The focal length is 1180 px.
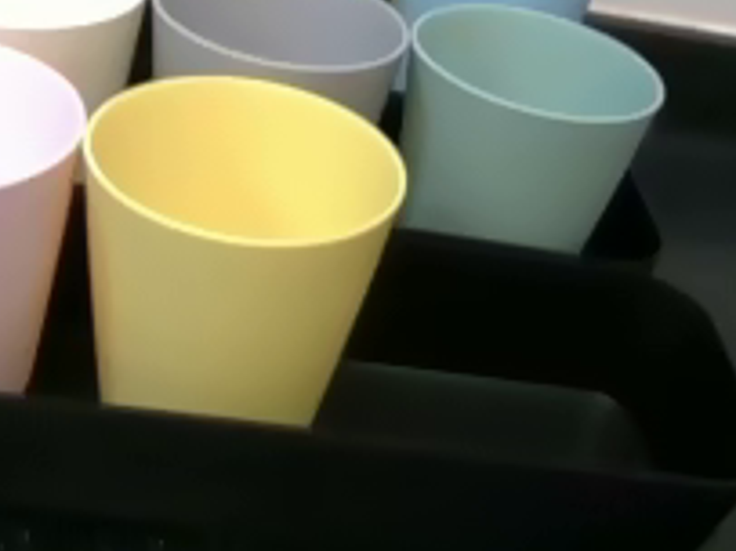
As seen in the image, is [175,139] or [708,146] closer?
[175,139]

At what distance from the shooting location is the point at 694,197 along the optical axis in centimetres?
49.1

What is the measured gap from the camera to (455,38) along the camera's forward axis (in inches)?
14.61

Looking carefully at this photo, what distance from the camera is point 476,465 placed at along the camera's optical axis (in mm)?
274

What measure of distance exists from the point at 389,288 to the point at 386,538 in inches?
3.08

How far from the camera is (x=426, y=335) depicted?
1.147 ft

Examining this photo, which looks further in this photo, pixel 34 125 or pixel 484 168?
pixel 484 168

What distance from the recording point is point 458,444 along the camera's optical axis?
336 millimetres

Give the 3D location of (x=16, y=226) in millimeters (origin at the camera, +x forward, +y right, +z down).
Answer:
(250, -76, -11)

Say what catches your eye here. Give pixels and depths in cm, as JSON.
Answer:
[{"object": "black tray", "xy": [244, 480], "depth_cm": 27.7}]

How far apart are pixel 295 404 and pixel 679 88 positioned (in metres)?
0.299

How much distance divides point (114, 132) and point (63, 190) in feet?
0.074

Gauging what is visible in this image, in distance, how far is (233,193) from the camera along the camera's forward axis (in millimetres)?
306

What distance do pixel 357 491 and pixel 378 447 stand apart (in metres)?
0.016

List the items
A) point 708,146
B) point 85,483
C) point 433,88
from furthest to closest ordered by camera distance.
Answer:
point 708,146
point 433,88
point 85,483

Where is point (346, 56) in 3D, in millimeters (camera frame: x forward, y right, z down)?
(369, -7, -69)

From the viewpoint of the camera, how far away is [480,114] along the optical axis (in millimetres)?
328

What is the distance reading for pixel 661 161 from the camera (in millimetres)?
515
